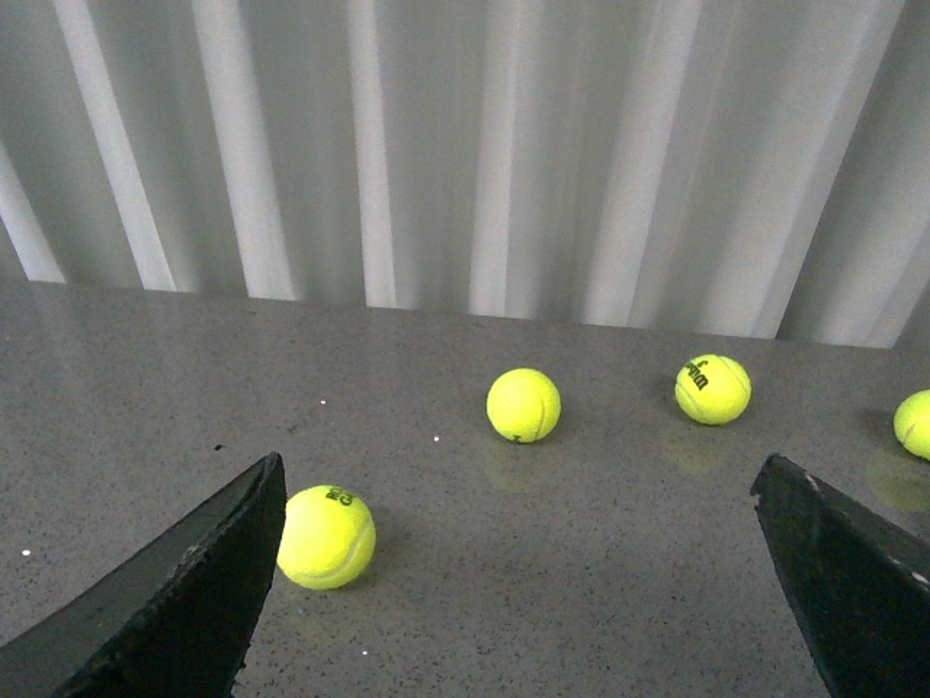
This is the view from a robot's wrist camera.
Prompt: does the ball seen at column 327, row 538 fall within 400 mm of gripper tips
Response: yep

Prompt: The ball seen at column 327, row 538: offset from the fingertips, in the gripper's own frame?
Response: left 94 mm, down 209 mm, forward 179 mm

